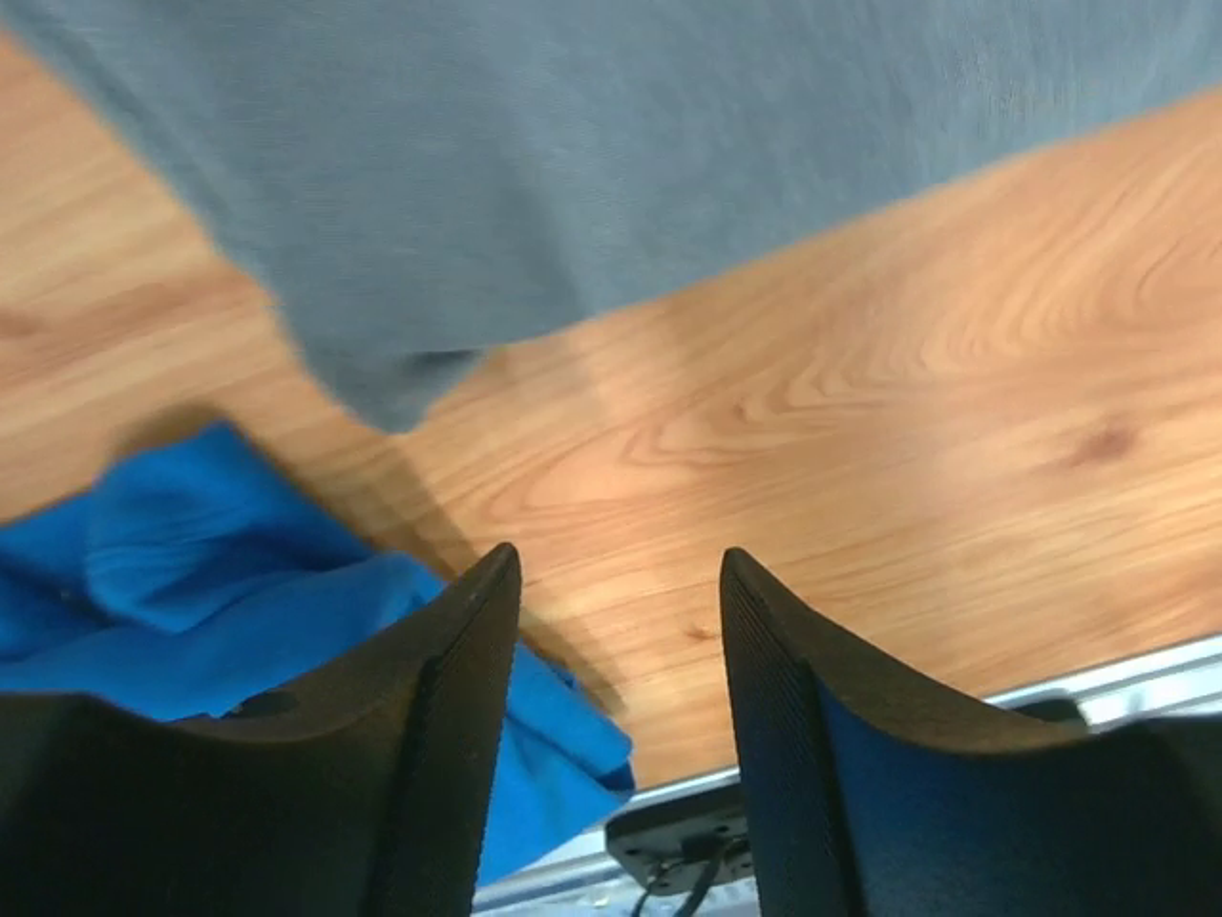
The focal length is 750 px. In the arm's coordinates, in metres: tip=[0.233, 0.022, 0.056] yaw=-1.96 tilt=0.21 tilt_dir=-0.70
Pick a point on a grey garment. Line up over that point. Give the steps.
Grey garment: pixel (447, 180)
Going straight down, the gripper lands at: (607, 428)
Gap right in the picture ≈ -0.028 m
Gap up in the picture ≈ 0.068 m
Picture right, in the arm's axes = (cos(yaw), sin(yaw)) = (cos(-1.96), sin(-1.96)) = (-0.379, -0.925)
Picture up, in the arm's axes = (-sin(yaw), cos(yaw)) = (0.925, -0.379)
Move = gap right · picture right + gap up · picture up = -0.028 · (-0.379, -0.925) + 0.068 · (0.925, -0.379) = (0.074, 0.000) m
Goal = tip + move = (0.233, 0.022) + (0.074, 0.000) = (0.307, 0.022) m
Distance to move = √(0.074² + 0.000²) = 0.074 m
Lined up before moving (within 0.02 m)? 0.074 ≥ 0.02, so no
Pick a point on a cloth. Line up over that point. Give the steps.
Cloth: pixel (184, 587)
Going straight down, the gripper lands at: (607, 428)
Gap right in the picture ≈ -0.098 m
Gap up in the picture ≈ -0.019 m
Picture right, in the arm's axes = (cos(yaw), sin(yaw)) = (cos(-1.96), sin(-1.96)) = (-0.379, -0.925)
Picture up, in the arm's axes = (-sin(yaw), cos(yaw)) = (0.925, -0.379)
Move = gap right · picture right + gap up · picture up = -0.098 · (-0.379, -0.925) + (-0.019) · (0.925, -0.379) = (0.020, 0.098) m
Goal = tip + move = (0.233, 0.022) + (0.020, 0.098) = (0.253, 0.120) m
Distance to move = √(0.020² + 0.098²) = 0.100 m
Lined up before moving (within 0.02 m)? 0.100 ≥ 0.02, so no
